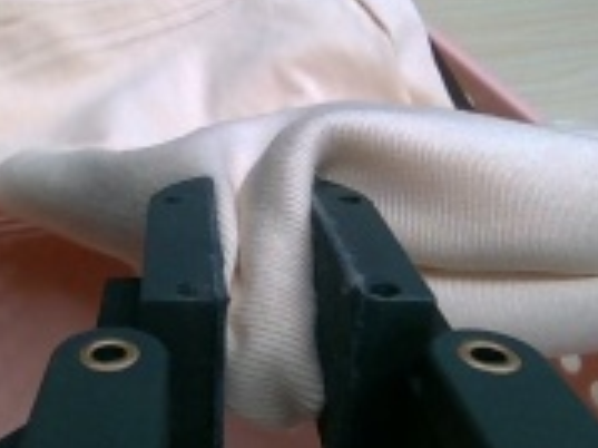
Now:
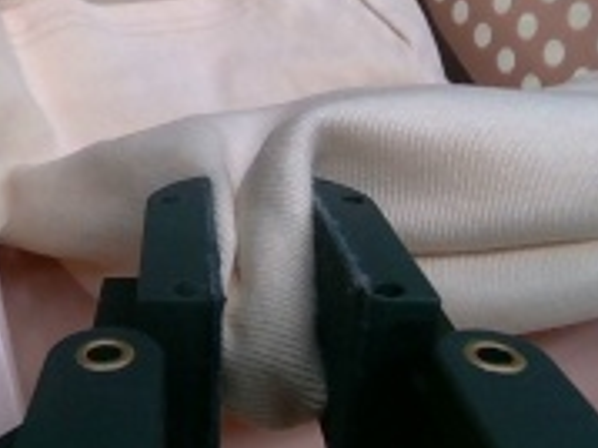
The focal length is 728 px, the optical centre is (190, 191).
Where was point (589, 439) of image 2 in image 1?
on the gripper
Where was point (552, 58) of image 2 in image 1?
hidden
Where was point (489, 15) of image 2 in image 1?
hidden
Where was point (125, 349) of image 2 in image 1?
on the gripper
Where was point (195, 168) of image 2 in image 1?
moved
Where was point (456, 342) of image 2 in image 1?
on the gripper
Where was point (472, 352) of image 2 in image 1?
on the gripper
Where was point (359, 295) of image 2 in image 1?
on the gripper
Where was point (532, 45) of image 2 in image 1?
hidden
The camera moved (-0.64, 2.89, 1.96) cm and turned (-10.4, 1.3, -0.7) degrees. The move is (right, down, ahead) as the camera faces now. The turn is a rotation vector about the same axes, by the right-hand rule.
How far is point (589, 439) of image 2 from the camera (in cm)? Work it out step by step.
In image 1: it moves with the camera, so can't triangulate
Depth by eye: about 5.7 cm
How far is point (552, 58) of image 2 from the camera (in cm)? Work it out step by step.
In image 1: hidden, so can't triangulate
Depth by eye: about 24.7 cm
